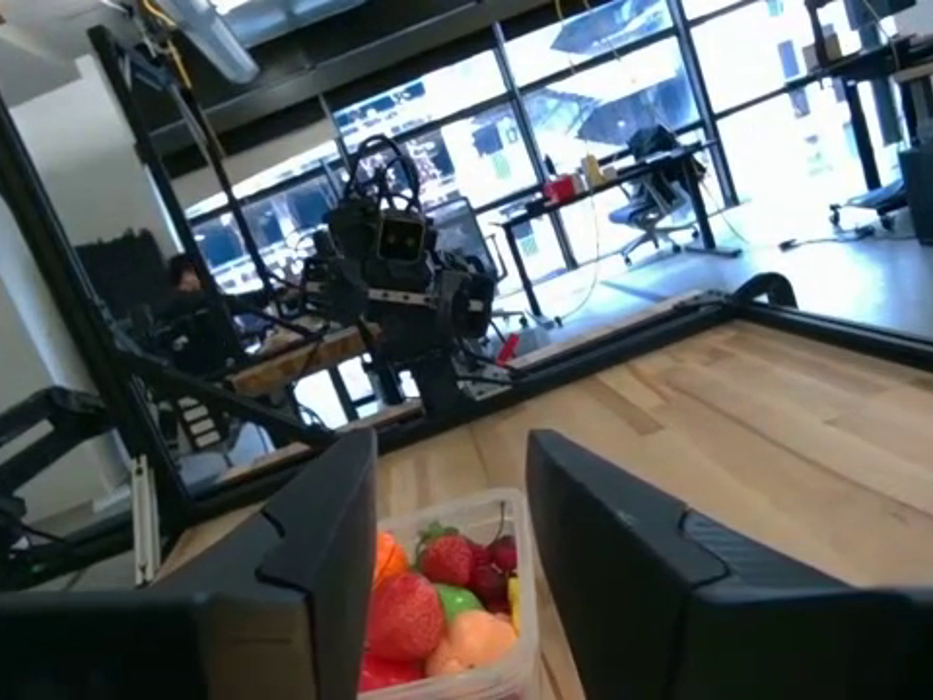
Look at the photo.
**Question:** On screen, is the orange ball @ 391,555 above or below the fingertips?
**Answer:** below

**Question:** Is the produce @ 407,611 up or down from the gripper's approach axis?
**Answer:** down

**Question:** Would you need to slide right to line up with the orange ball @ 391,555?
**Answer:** no

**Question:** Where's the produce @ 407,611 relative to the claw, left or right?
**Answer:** left

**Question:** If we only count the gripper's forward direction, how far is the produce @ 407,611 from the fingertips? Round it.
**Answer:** 16 centimeters

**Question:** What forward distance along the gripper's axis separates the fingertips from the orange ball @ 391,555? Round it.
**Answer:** 23 centimeters

